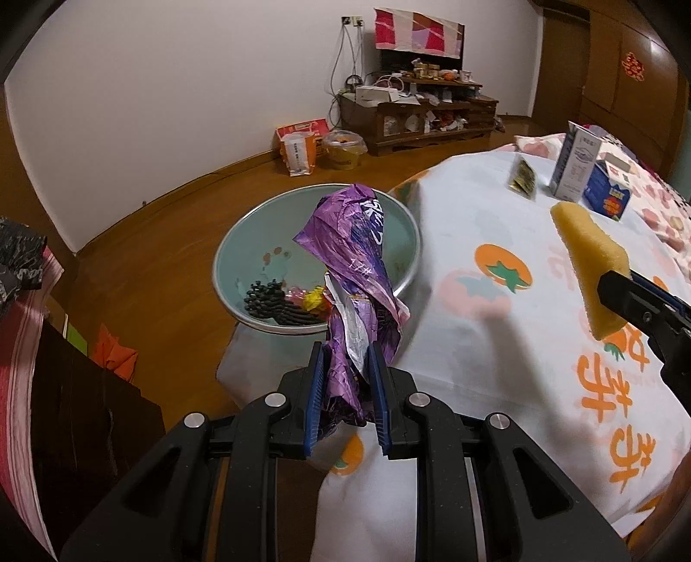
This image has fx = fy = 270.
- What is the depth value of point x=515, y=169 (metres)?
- Around 0.325 metres.
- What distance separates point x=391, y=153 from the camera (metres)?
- 1.739 metres.
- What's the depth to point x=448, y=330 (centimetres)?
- Maybe 19.0 centimetres.
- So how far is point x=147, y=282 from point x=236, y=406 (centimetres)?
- 87.3 centimetres
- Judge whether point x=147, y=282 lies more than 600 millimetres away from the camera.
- Yes.
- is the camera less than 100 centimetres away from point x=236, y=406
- Yes.
